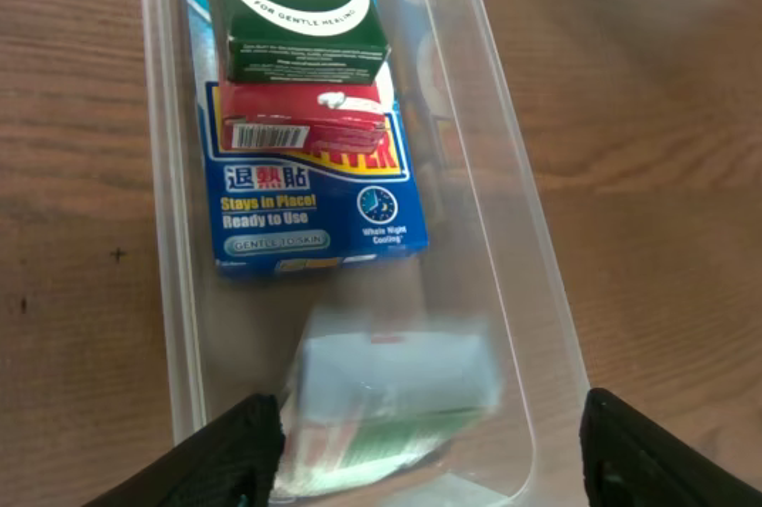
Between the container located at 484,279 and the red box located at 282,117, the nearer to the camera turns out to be the red box.
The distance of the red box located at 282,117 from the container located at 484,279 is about 15 cm.
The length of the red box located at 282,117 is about 7 cm.
